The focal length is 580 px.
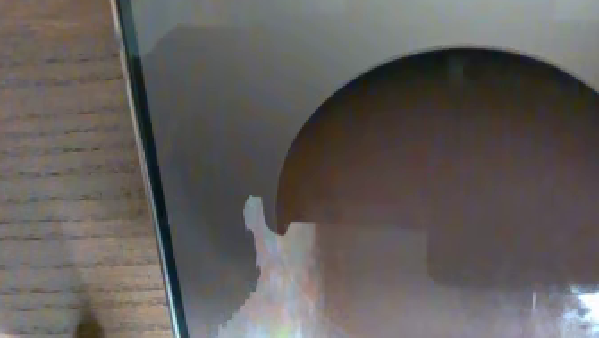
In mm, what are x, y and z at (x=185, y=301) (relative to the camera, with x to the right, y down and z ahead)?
(-17, 20, 93)

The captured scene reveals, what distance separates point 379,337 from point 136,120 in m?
0.047

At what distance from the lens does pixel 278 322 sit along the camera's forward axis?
9.1 centimetres

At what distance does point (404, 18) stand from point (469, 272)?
38mm

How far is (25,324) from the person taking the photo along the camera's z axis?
101mm

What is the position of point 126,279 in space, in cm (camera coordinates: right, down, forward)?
(-2.5, 1.7, 9.3)

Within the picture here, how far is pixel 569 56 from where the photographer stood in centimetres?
6.4

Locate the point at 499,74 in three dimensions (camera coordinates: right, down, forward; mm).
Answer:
(24, -11, 66)

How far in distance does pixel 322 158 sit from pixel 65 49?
34 mm

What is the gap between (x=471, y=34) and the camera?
0.065 metres

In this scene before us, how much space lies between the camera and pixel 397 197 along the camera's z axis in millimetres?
77

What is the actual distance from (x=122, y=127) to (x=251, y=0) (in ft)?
0.082

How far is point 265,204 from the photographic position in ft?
0.267

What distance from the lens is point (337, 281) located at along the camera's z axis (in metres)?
0.085

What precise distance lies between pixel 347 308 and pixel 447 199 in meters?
0.024

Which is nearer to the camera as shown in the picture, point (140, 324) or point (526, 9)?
point (526, 9)

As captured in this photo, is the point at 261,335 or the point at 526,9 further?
the point at 261,335

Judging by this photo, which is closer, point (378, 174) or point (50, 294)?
point (378, 174)

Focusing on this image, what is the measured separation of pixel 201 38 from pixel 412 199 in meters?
0.033

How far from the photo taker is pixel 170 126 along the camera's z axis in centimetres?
7.9

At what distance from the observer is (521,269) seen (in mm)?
79
